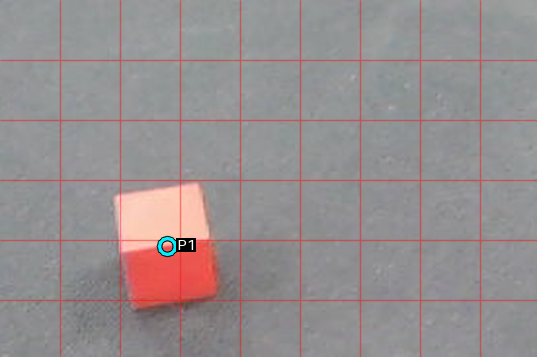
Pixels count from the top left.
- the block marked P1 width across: 1.4 inches.
